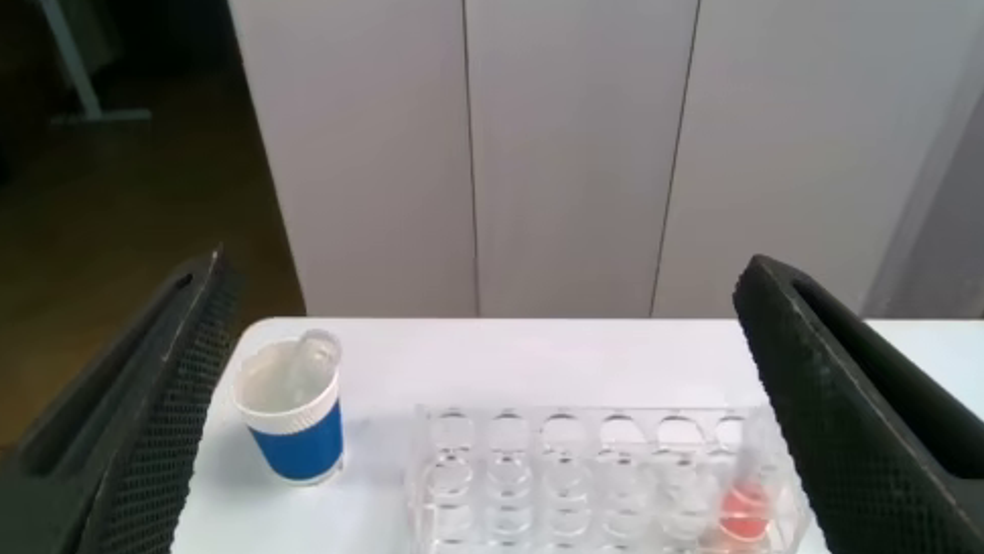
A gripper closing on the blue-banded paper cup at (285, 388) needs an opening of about 7 cm.
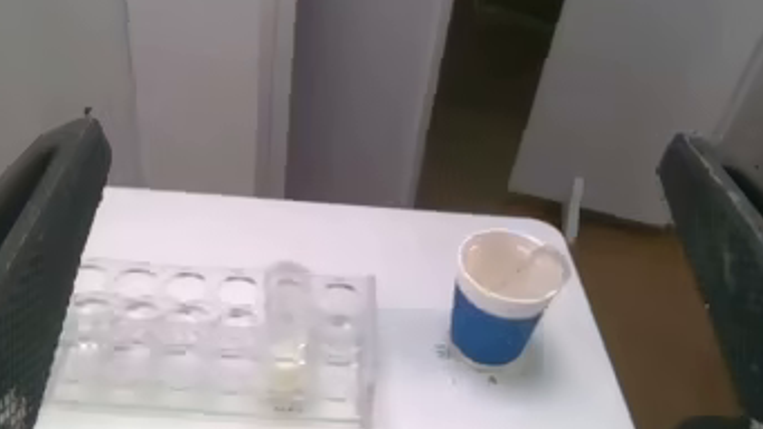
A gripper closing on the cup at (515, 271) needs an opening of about 6 cm.
